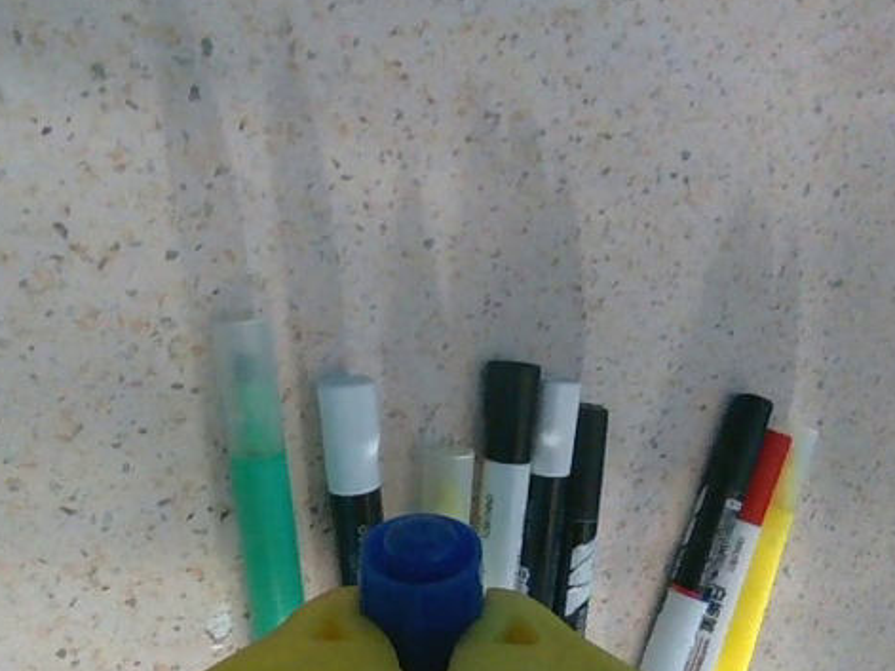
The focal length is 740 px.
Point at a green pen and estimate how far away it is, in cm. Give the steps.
Location: (247, 377)
Edges: (232, 479), (287, 472)
Size in the image = sqrt((287 - 232)^2 + (479 - 472)^2) = 55 px
Physical size: about 1.4 cm
Distance = focal length * physical size / size in the image = 740 * 1.4 / 55 = 18.8 cm
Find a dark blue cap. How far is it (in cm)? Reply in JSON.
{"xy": [420, 561], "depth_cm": 8.3}
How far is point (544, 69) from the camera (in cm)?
23.0
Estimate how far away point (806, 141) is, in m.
0.295
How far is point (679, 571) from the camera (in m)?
0.286
